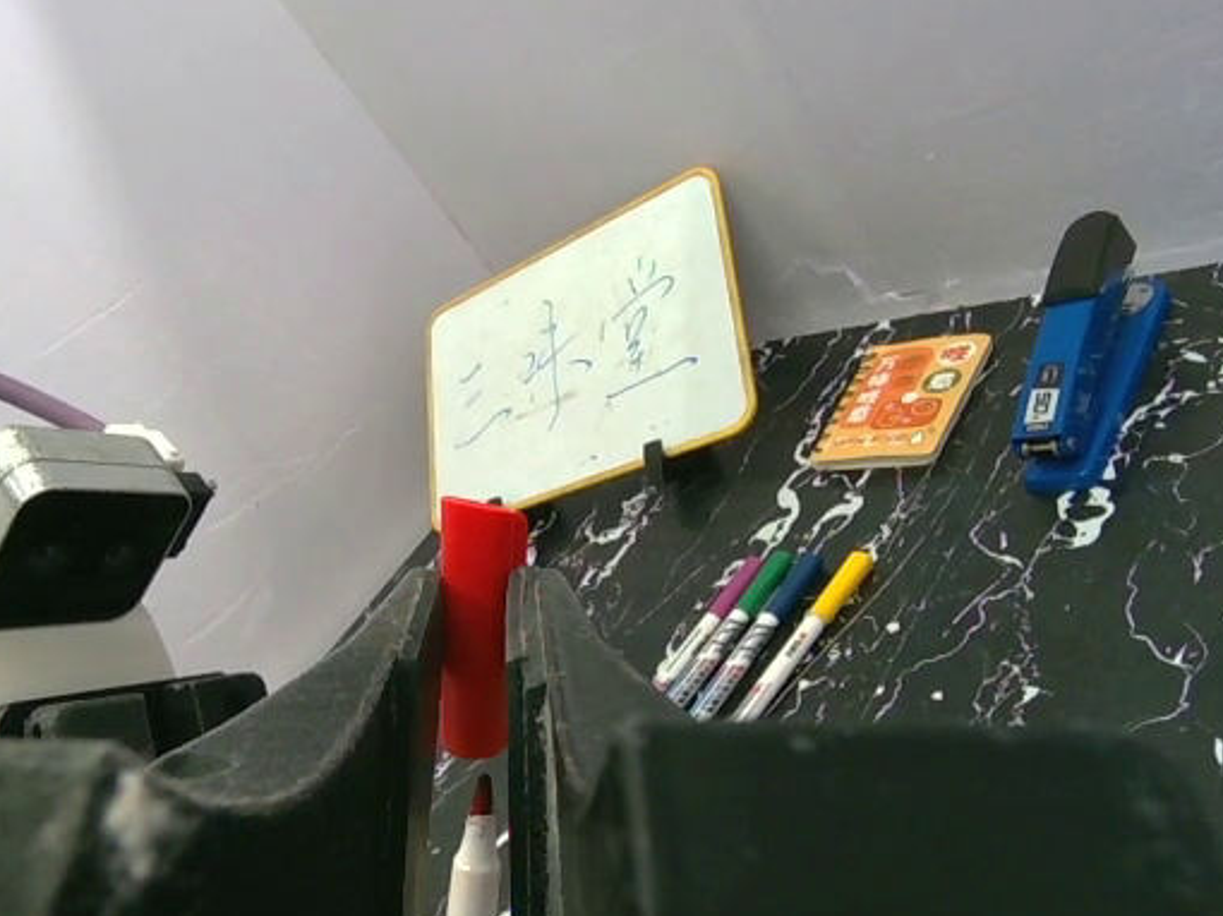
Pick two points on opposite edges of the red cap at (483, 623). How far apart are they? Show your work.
True size: about 3.8 cm
Edges: (483, 504), (483, 756)
Size in the image = 756 - 504 = 252 px
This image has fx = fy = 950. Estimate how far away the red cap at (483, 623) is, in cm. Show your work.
Depth = focal length * true size / size in the image = 950 * 3.8 / 252 = 14.3 cm
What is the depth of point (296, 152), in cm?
82.9
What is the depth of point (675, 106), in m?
0.665
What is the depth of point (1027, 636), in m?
0.387
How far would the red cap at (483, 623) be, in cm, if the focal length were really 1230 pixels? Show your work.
Depth = focal length * true size / size in the image = 1230 * 3.8 / 252 = 18.5 cm
